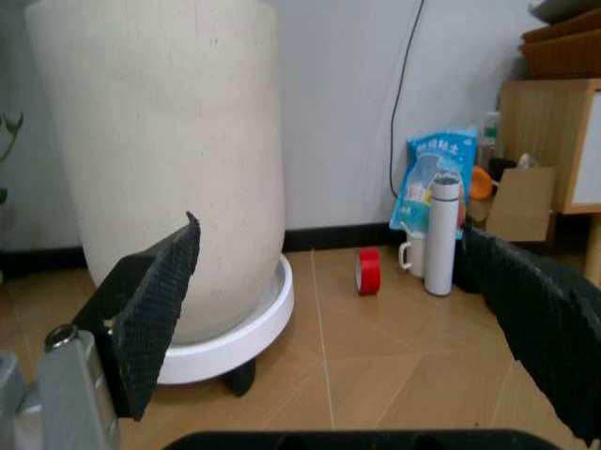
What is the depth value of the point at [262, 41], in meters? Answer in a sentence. The camera sees the point at [262, 41] at a depth of 0.484 m.
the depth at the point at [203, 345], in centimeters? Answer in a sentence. Relative to the camera, the point at [203, 345] sits at a depth of 52.9 cm.
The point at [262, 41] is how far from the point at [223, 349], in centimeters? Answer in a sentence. The estimated distance from the point at [262, 41] to the point at [223, 349] is 39.5 cm.
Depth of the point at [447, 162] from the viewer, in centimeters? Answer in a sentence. The point at [447, 162] has a depth from the camera of 86.6 cm.
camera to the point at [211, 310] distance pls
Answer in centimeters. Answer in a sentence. In camera coordinates, the point at [211, 310] has a depth of 52.0 cm.
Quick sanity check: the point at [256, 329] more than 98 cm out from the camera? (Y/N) N
